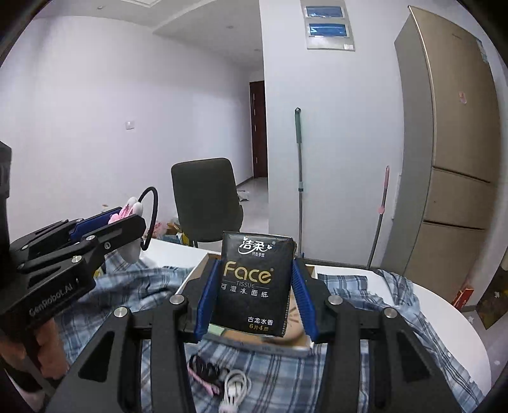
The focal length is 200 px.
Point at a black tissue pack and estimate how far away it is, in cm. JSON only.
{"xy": [253, 297], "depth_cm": 10.6}
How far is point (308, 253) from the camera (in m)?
1.502
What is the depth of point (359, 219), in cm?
123.5
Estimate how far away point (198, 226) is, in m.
1.183
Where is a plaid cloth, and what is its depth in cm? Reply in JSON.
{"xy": [281, 377], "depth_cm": 20.0}
